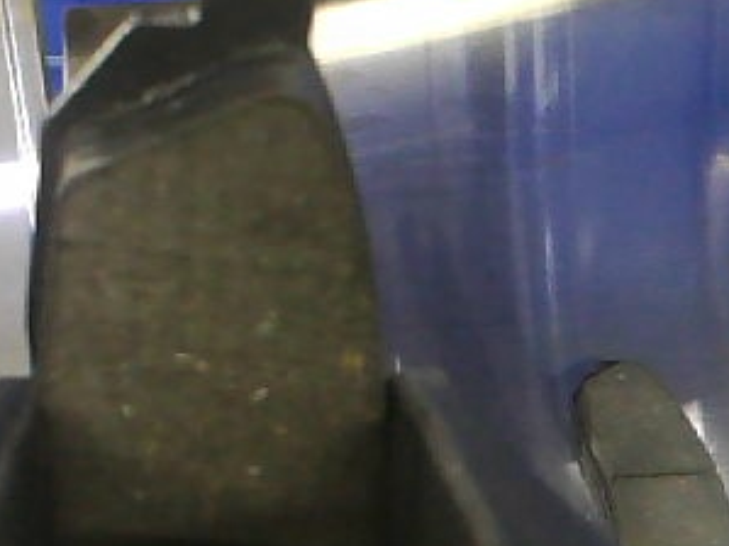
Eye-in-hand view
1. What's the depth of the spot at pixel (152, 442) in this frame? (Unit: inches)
4.3 in.
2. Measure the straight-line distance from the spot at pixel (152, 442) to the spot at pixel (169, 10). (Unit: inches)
1.6 in.
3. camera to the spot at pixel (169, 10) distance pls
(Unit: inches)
4.5 in.
